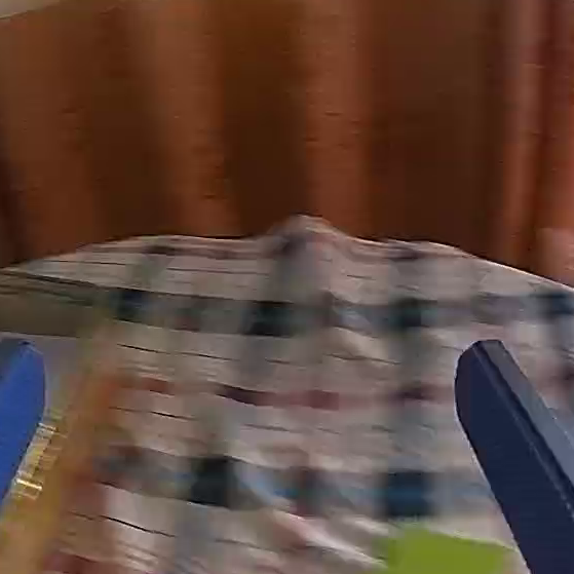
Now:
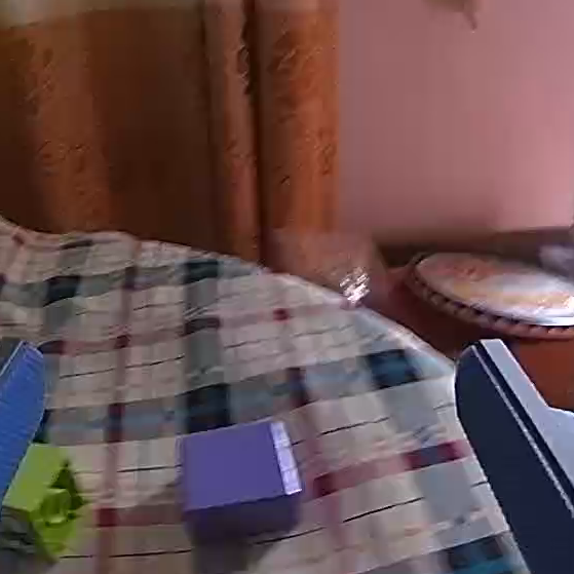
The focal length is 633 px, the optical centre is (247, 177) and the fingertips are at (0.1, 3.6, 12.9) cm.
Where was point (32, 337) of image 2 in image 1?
[381, 375]
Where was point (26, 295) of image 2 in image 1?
[363, 319]
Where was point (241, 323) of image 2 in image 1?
out of view
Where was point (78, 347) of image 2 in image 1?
[444, 392]
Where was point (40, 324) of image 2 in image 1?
[395, 360]
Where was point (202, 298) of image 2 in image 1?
[569, 340]
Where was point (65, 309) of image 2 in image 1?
[422, 342]
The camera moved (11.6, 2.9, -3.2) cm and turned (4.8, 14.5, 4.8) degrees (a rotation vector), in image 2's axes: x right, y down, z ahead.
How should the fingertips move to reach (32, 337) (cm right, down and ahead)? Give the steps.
Match in image 1: (381, 375)
Lens distortion: too large to triangulate
Depth by eye ~ 31.3 cm
Right of the camera ~ -11.4 cm
Down from the camera ~ 8.4 cm
Offset = (right, down, depth) - fingertips = (-11.4, 8.4, 31.3) - (0.1, 3.6, 12.9) = (-11.5, 4.8, 18.4) cm
Between the fingers? no
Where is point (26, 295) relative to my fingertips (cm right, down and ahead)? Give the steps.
Match in image 1: (363, 319)
Lens distortion: too large to triangulate
Depth by eye ~ 34.9 cm
Right of the camera ~ -12.9 cm
Down from the camera ~ 6.9 cm
Offset = (right, down, depth) - fingertips = (-12.9, 6.9, 34.9) - (0.1, 3.6, 12.9) = (-13.0, 3.3, 22.0) cm
Between the fingers? no
